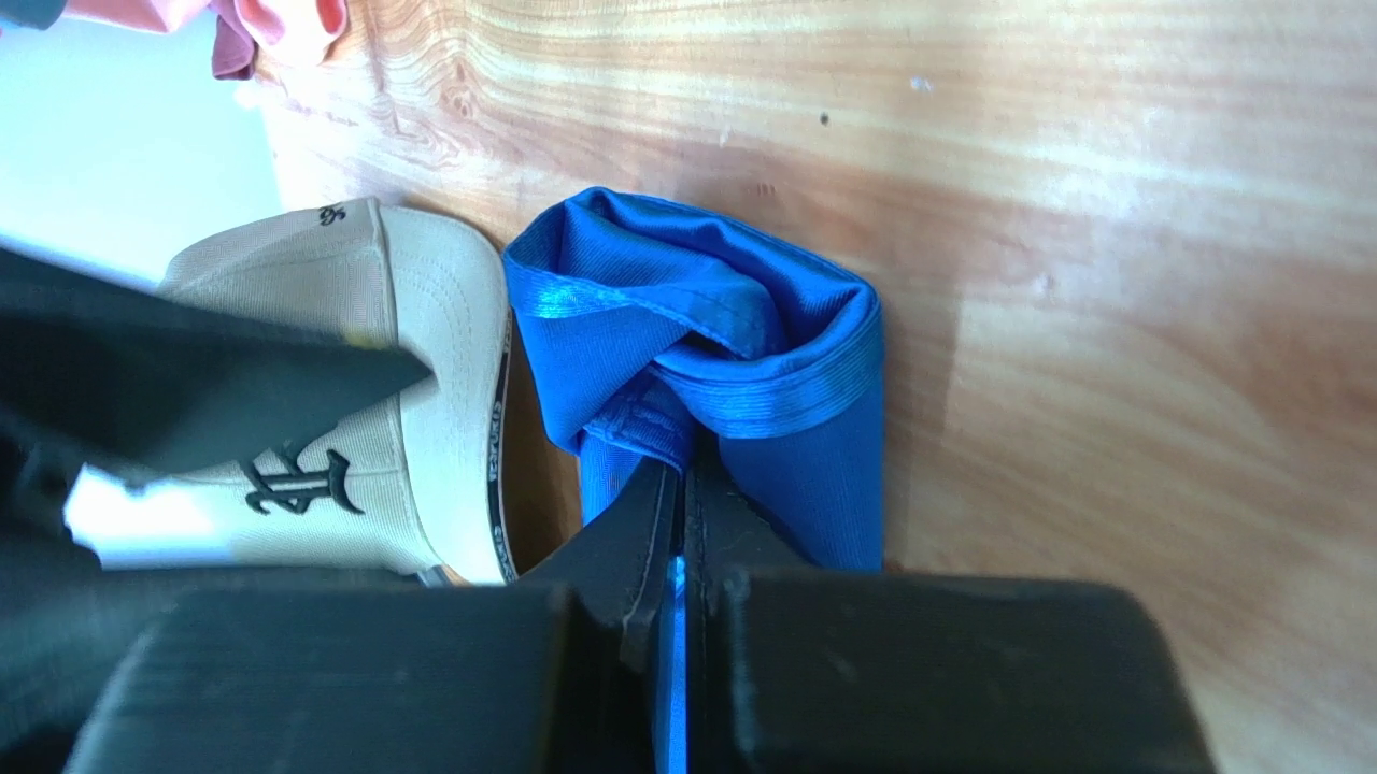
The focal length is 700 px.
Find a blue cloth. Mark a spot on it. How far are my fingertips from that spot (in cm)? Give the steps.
Where the fingertips would meet: pixel (676, 464), depth ≈ 14.9 cm
Blue cloth: pixel (695, 326), depth ≈ 11.2 cm
Ahead = object depth - fingertip depth = 11.2 - 14.9 = -3.7 cm
Right of the fingertips ≈ 0.3 cm
Down from the fingertips ≈ -2.7 cm
Straight-line distance = √(ahead² + right² + down²) = √((-3.7)² + 0.3² + (-2.7)²) = 4.6 cm
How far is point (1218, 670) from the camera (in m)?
0.085
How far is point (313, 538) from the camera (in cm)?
27.5
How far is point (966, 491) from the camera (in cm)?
10.8
